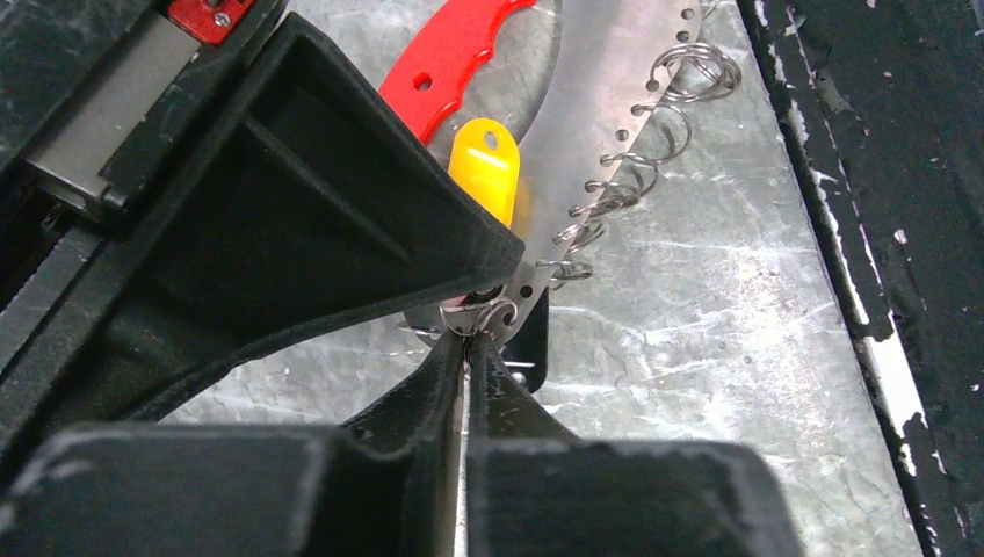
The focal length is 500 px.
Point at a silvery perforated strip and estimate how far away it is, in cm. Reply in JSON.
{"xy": [616, 31], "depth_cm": 17.6}
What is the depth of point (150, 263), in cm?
8.0
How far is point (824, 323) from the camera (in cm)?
17.0
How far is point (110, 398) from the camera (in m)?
0.080
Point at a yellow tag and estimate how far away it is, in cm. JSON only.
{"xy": [483, 168], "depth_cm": 14.4}
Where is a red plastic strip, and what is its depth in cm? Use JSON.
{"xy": [449, 49], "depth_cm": 17.6}
